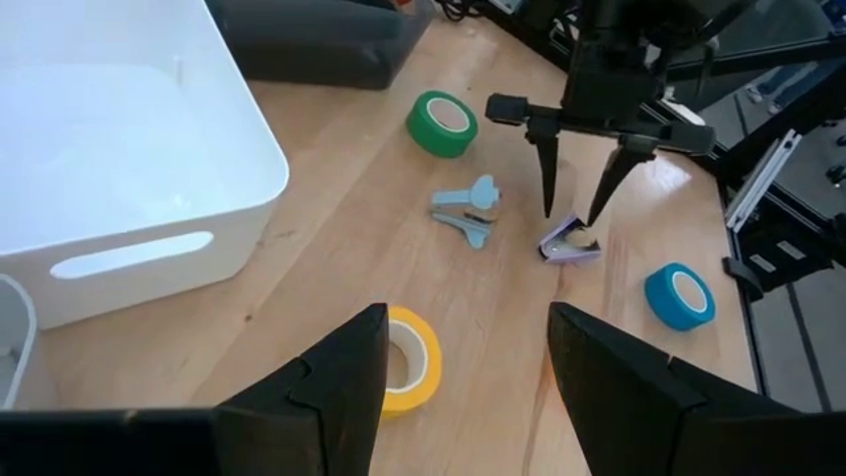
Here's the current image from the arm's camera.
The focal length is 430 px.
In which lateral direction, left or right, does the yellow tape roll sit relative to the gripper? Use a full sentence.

To reach the yellow tape roll, the hand has to go left.

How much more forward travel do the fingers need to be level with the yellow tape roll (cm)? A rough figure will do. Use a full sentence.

Counting only the direction the gripper points, the yellow tape roll is ahead of the jaw tips by 12 centimetres.

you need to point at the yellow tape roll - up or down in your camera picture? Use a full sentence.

In the wrist camera frame, the gripper points at the yellow tape roll by going down.

